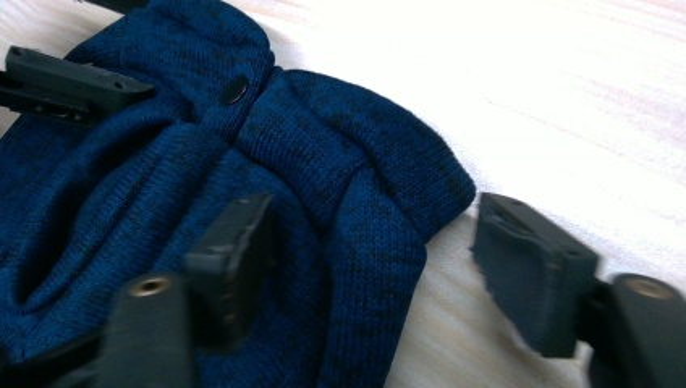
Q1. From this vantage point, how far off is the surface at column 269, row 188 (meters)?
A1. ~0.098 m.

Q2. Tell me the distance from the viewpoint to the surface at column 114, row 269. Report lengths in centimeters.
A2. ~9.5 cm.

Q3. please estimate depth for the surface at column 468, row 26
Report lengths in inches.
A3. ~5.3 in.

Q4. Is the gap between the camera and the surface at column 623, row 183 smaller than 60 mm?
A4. Nope.

